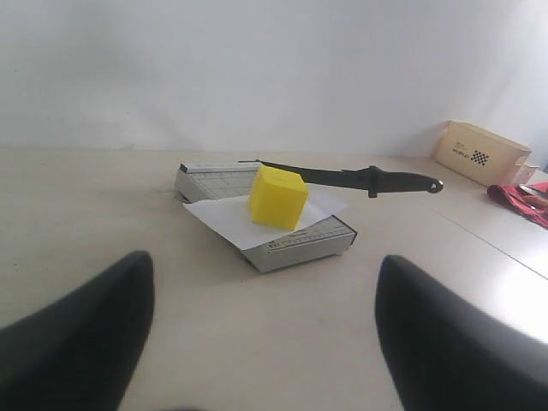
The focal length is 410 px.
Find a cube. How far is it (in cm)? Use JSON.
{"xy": [278, 197], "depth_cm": 53.2}
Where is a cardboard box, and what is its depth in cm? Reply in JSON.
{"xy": [480, 151], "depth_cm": 136.0}
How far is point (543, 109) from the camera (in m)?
1.864
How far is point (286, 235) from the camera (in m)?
0.543
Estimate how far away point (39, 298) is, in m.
0.379
